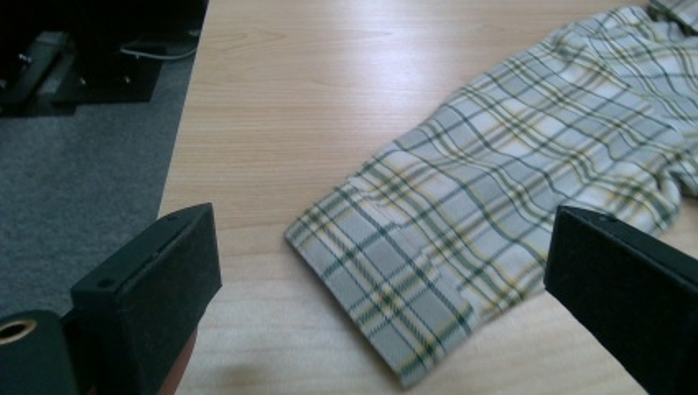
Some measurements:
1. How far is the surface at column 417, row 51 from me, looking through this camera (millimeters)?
Maybe 236 millimeters.
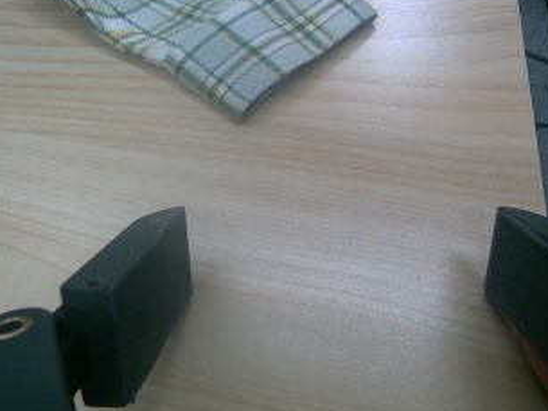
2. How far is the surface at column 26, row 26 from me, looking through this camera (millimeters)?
Maybe 163 millimeters.
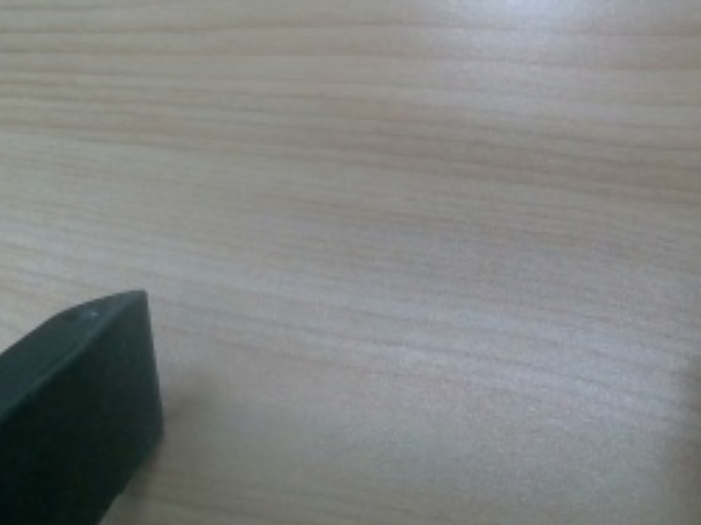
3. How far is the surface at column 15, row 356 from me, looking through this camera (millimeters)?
Maybe 69 millimeters.
